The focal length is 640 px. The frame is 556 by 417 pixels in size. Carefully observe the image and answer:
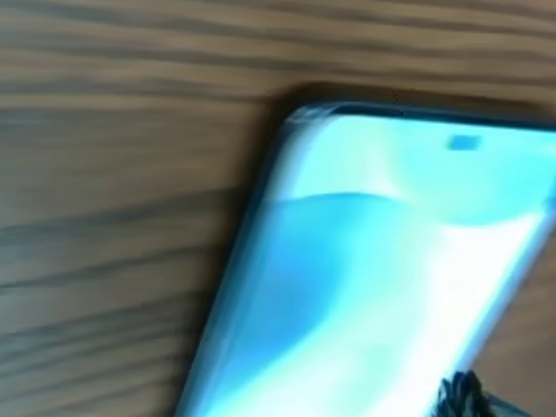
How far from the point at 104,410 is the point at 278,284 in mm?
43

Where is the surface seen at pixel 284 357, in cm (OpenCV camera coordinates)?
(0.1, 2.9, 12.9)

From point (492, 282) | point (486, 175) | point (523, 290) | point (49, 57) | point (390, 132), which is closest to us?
point (49, 57)

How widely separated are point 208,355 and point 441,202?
5.2 cm

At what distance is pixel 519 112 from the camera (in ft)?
0.461

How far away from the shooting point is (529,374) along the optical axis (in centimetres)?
21.4

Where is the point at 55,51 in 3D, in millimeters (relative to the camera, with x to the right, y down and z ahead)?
(-29, -21, 80)

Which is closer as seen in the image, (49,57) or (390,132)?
(49,57)

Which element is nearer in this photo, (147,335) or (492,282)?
(147,335)

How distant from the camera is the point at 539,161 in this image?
0.449ft

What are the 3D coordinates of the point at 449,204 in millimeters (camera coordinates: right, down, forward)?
(31, -1, 129)

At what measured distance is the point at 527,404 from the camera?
0.740ft

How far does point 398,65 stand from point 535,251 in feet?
0.265

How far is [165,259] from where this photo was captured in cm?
10.9

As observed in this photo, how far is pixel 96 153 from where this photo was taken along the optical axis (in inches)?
3.58

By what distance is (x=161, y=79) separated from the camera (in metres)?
0.091

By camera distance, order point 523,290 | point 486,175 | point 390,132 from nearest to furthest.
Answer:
1. point 390,132
2. point 486,175
3. point 523,290

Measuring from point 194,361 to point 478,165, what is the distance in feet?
0.214

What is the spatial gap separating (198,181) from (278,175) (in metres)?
0.013

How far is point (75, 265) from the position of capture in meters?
0.099

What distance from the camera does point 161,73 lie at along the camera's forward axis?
0.296 ft

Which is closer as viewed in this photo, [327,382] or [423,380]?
[327,382]

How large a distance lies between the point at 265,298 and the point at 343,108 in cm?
3.6
